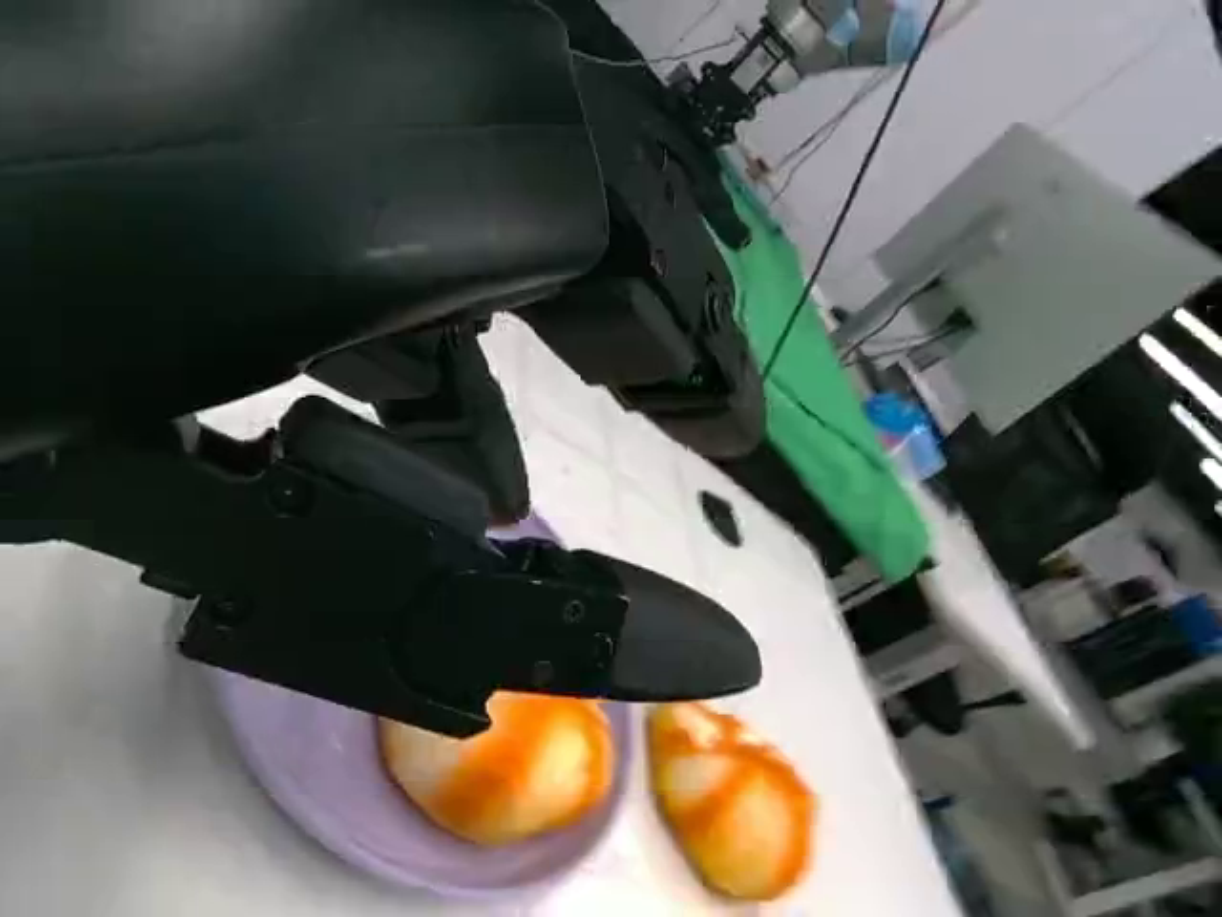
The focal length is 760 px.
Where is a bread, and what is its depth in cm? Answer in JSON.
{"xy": [506, 767], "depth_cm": 24.9}
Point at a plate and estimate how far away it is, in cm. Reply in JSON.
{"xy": [308, 786], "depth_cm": 23.4}
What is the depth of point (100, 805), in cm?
19.5
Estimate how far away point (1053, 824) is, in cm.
346.7
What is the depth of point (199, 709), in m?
0.228
